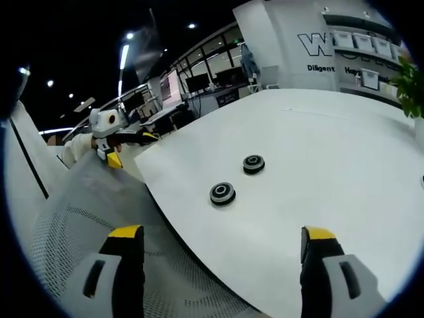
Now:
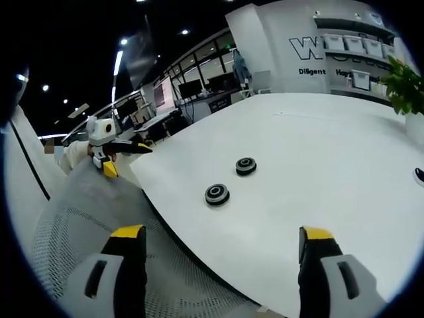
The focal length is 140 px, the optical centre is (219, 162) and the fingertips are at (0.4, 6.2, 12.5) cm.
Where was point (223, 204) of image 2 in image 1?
[229, 204]
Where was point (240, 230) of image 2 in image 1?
[245, 233]
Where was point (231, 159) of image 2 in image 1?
[239, 157]
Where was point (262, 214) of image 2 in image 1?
[269, 217]
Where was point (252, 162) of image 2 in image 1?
[260, 160]
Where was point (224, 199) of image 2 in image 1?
[230, 198]
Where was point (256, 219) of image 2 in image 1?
[262, 222]
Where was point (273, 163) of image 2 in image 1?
[281, 160]
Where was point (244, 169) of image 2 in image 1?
[251, 168]
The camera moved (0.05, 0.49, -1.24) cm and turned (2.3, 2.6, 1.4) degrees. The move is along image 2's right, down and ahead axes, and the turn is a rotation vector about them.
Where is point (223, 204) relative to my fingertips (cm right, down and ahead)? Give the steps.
Match in image 1: (229, 204)
Lens distortion: small
Without the rotation = (229, 204) rotated by (-2.3, -2.6, -1.4) degrees = (224, 210)
Disparity in y = 210 - 204 = 6 px, too small to triangulate
Depth: about 23.8 cm
Right of the camera: about 0.7 cm
Down from the camera: about 7.3 cm
Offset = (right, down, depth) - fingertips = (0.7, 7.3, 23.8) - (0.4, 6.2, 12.5) = (0.3, 1.1, 11.3) cm
Between the fingers? no
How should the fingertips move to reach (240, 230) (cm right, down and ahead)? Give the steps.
Match in image 1: (245, 233)
Lens distortion: small
Without the rotation = (245, 233) rotated by (-2.3, -2.6, -1.4) degrees = (241, 239)
Disparity in y = 239 - 230 = 9 px, too small to triangulate
Depth: about 18.5 cm
Right of the camera: about 3.0 cm
Down from the camera: about 9.9 cm
Offset = (right, down, depth) - fingertips = (3.0, 9.9, 18.5) - (0.4, 6.2, 12.5) = (2.6, 3.7, 6.0) cm
Between the fingers? no
